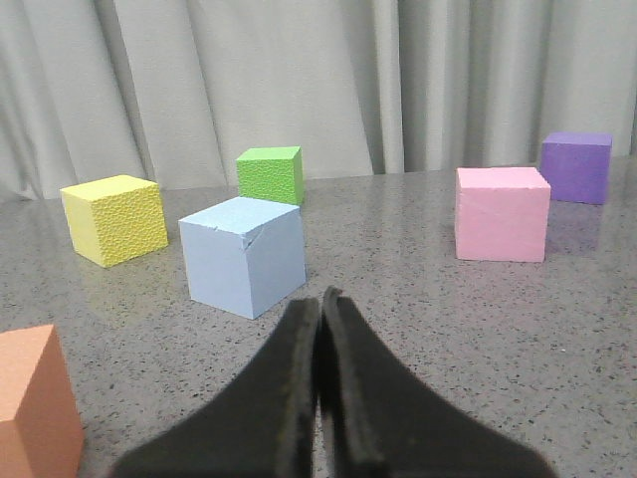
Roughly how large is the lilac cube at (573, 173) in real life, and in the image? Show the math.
Physical size ≈ 7.4 cm
Endpoints: (571, 201), (578, 132)
Size in pixels = √((578 - 571)² + (201 - 132)²) = 69 px
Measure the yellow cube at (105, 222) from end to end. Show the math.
Physical size ≈ 8.3 cm
Endpoints: (70, 230), (162, 210)
Size in pixels = √((162 - 70)² + (230 - 210)²) = 94 px
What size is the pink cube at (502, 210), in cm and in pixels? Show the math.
Physical size ≈ 7.7 cm
Endpoints: (500, 260), (504, 168)
Size in pixels = √((504 - 500)² + (260 - 168)²) = 92 px
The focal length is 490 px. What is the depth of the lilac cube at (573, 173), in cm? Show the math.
Depth = focal length × physical size / size in pixels = 490 × 7.4 / 69 = 52.6 cm
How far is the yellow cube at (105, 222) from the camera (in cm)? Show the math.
Depth = focal length × physical size / size in pixels = 490 × 8.3 / 94 = 43.3 cm
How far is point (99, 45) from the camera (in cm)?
57.8
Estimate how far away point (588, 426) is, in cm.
21.5
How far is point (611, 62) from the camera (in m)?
0.63
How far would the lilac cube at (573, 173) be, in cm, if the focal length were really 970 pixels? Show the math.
Depth = focal length × physical size / size in pixels = 970 × 7.4 / 69 = 104.0 cm
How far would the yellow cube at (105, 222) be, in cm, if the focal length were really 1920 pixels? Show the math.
Depth = focal length × physical size / size in pixels = 1920 × 8.3 / 94 = 169.5 cm
